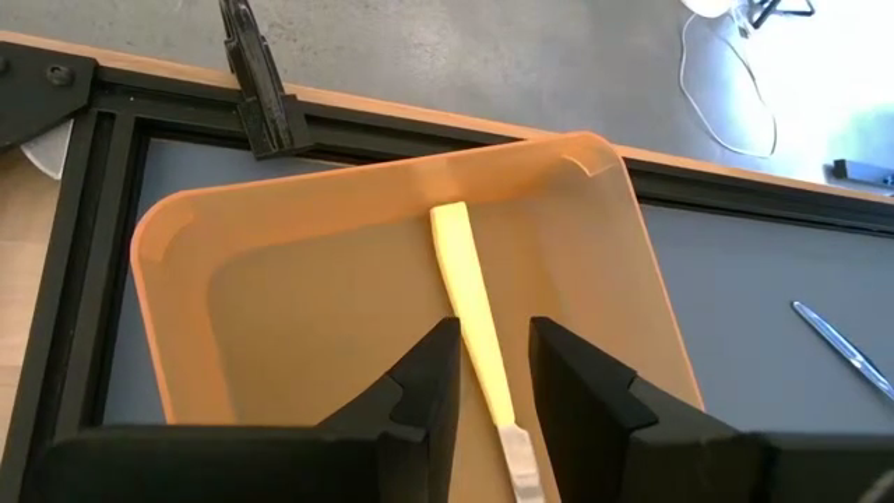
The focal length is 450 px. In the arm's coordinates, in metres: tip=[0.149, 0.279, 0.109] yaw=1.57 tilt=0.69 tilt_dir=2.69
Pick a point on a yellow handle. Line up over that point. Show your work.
Yellow handle: at (451, 228)
Spot straight below the gripper: (392, 355)
Gap right in the image: about 0.024 m
Gap up in the image: about 0.060 m
Image right, in the arm's axes = (cos(yaw), sin(yaw)) = (cos(1.57), sin(1.57)) = (0.001, 1.000)
Image up, in the arm's axes = (-sin(yaw), cos(yaw)) = (-1.000, 0.001)
Move = gap right * image right + gap up * image up = 0.024 * (0.001, 1.000) + 0.060 * (-1.000, 0.001) = (-0.060, 0.024) m
Target = tip + move = (0.149, 0.279) + (-0.060, 0.024) = (0.089, 0.303) m
Length of the move = sqrt((-0.060)^2 + 0.024^2) = 0.065 m
Lined up before moving (within 0.02 m)? 0.065 >= 0.02, so no
